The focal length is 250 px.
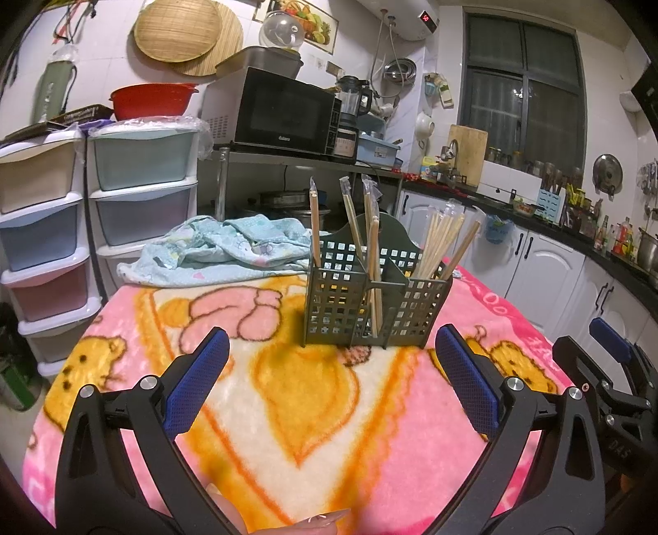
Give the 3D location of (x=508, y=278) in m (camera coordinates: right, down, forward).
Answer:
(1.037, 0.095, 1.192)

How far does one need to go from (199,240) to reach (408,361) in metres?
0.444

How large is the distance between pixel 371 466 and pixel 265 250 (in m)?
0.419

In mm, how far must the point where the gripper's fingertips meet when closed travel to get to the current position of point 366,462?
147

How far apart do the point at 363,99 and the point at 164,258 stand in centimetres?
109.7

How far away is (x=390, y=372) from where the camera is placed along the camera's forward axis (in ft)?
0.913

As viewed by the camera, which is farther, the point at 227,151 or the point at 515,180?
the point at 515,180

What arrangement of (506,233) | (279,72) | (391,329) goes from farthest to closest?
1. (506,233)
2. (279,72)
3. (391,329)

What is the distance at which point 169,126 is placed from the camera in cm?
48.6

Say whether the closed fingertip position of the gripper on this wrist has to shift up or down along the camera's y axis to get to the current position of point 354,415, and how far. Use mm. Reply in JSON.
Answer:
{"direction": "down", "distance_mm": 116}

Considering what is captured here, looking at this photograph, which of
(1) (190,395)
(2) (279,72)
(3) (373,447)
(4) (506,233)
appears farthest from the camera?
(4) (506,233)

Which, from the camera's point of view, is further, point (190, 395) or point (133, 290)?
point (133, 290)

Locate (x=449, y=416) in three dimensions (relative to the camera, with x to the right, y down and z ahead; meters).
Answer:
(0.131, 0.168, 0.216)

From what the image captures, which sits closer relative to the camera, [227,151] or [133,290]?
[133,290]

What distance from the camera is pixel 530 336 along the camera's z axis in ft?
1.207

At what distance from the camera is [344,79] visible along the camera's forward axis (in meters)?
0.964

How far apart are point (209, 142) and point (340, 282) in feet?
2.117

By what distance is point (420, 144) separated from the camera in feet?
5.771

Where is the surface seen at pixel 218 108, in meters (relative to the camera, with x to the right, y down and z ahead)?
(-0.380, -0.528, 0.696)

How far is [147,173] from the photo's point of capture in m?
0.519

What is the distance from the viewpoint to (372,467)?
6.41 inches

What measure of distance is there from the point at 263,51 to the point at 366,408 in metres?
0.926

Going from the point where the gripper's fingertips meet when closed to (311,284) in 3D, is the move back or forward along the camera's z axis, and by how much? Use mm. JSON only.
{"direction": "forward", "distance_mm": 144}

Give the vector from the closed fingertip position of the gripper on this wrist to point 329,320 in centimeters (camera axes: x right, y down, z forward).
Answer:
(0.1, 3.4, 16.7)

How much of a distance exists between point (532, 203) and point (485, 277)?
0.771 m

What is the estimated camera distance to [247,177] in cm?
111.4

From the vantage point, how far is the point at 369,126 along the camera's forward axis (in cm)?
134.9
